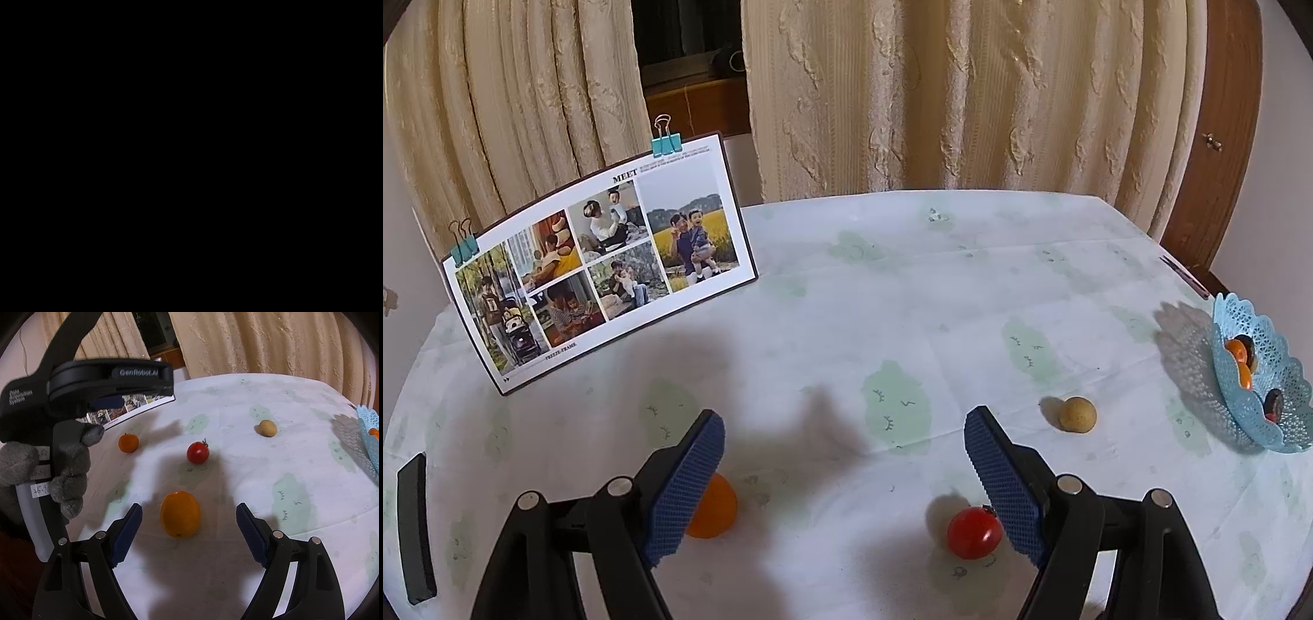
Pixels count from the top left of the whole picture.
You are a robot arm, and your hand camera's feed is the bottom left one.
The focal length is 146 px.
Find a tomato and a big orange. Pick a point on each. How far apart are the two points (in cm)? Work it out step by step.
Tomato: at (197, 452), depth ~ 17.6 cm
Big orange: at (180, 513), depth ~ 11.3 cm
Difference in the image plane ~ 5.8 cm
Depth difference = 17.6 - 11.3 = 6.3 cm
Distance = sqrt(difference in the image plane**2 + depth difference**2) = sqrt(5.8**2 + 6.3**2) = 8.6 cm
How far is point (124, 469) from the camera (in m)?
0.225
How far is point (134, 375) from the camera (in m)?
0.074
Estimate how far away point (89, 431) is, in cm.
9.9
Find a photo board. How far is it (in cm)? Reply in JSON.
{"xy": [132, 406], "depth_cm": 38.6}
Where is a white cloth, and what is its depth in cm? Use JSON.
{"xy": [272, 463], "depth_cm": 15.4}
